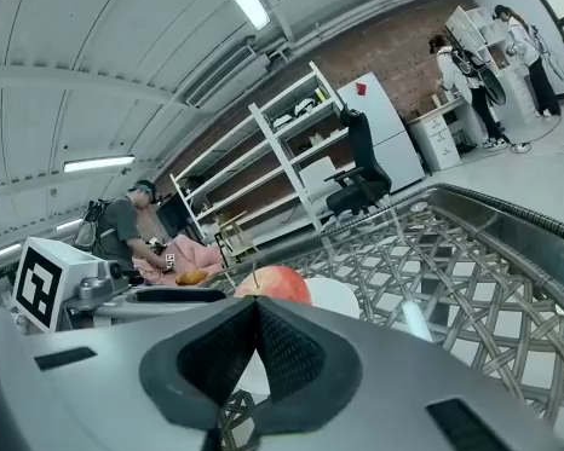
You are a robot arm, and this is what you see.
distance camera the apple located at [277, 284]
0.17 m
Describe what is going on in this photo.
A gripper with dark, textured fingers is close to a red and yellow fruit by a glass-topped table with a woven lattice under the glass. Behind it is a workspace with white shelving, a black office chair, a white fridge-like cabinet and a brick wall. One person works at the left, and two more people stand near desks at the upper right.
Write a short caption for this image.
A gripper reaches toward a piece of fruit at a glass-topped woven table while people work in the background.
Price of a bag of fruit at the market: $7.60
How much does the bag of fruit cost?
$7.60
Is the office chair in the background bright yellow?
No, the office chair is black.
